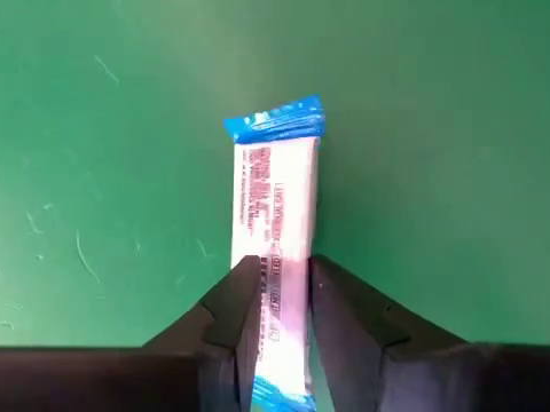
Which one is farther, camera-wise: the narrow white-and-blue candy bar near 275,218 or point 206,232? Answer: Point 206,232
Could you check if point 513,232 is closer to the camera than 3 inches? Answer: No
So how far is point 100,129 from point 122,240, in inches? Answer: 1.6 inches
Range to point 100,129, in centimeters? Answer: 13.3 centimeters
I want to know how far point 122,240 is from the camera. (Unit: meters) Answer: 0.131 meters
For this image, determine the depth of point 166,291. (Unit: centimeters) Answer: 12.9 centimeters
